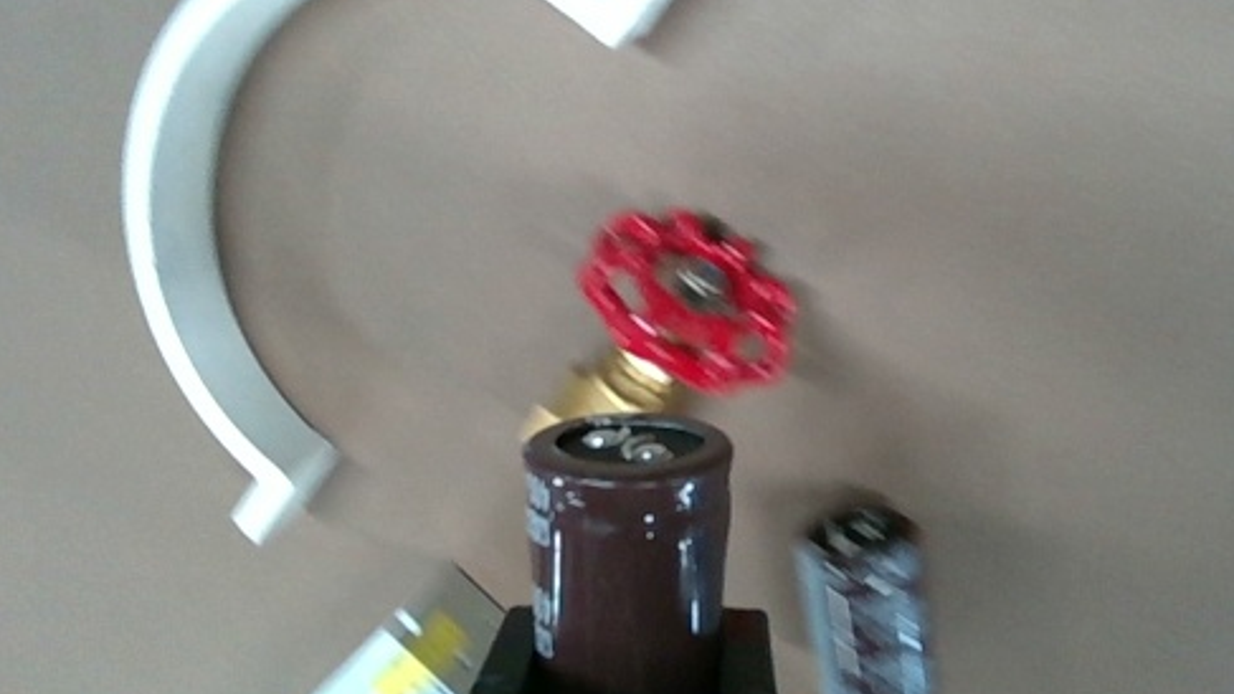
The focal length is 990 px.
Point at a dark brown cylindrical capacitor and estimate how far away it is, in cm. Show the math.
Pixel: (627, 487)
Opposite edges: (538, 644), (718, 644)
Size in the image = 718 − 538 = 180 px
Physical size ≈ 2.6 cm
Depth = focal length × physical size ÷ size in the image = 990 × 2.6 ÷ 180 = 14.3 cm
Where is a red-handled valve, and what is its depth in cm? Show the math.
Pixel: (672, 279)
Opposite edges: (592, 243), (788, 350)
Size in the image = √((788 − 592)² + (350 − 243)²) = 223 px
Physical size ≈ 5.0 cm
Depth = focal length × physical size ÷ size in the image = 990 × 5.0 ÷ 223 = 22.2 cm
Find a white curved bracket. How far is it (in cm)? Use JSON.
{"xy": [211, 39], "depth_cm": 24.5}
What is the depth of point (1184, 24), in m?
0.214
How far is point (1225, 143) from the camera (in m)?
0.219
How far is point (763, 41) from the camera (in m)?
0.234
